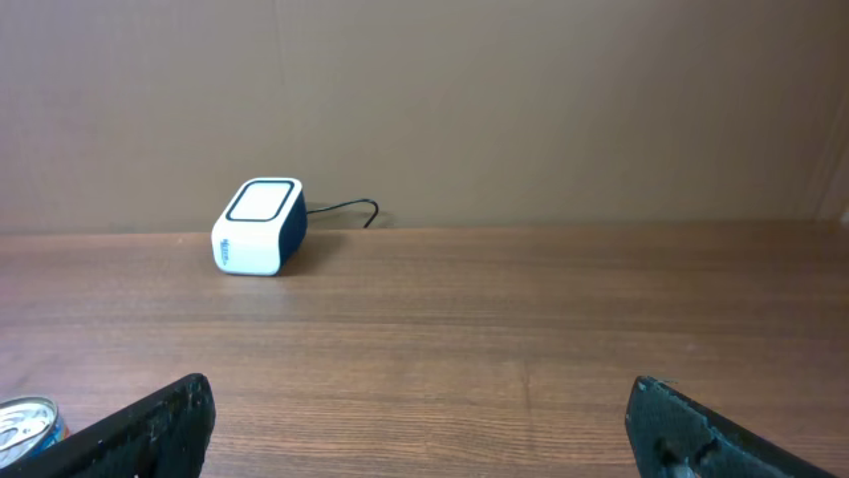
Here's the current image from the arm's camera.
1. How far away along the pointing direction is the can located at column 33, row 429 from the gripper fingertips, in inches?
The can located at column 33, row 429: 5 in.
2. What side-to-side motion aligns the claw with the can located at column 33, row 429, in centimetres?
It's 26 cm to the left.
